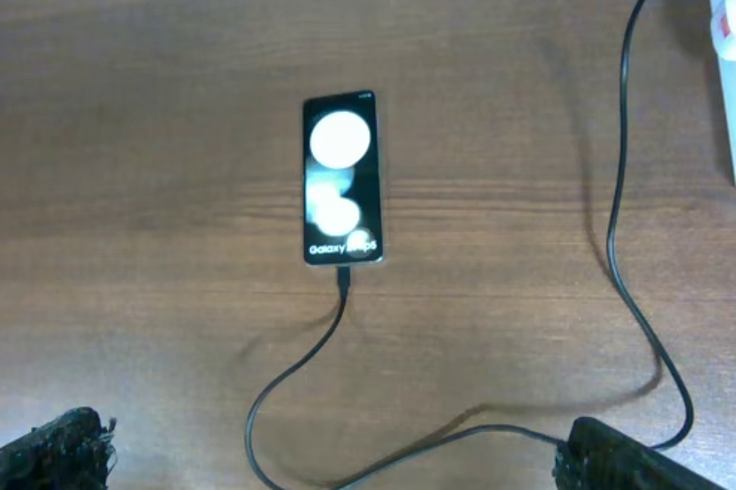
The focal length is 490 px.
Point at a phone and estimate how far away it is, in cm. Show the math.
Location: (340, 130)
Endpoints: (303, 180), (380, 177)
Span in the image = sqrt((380 - 303)^2 + (180 - 177)^2) = 77 px
Actual span: about 7.2 cm
Distance = focal length * actual span / span in the image = 490 * 7.2 / 77 = 45.8 cm
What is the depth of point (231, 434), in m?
0.415
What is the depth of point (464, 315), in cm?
39.8
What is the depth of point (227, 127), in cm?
49.0
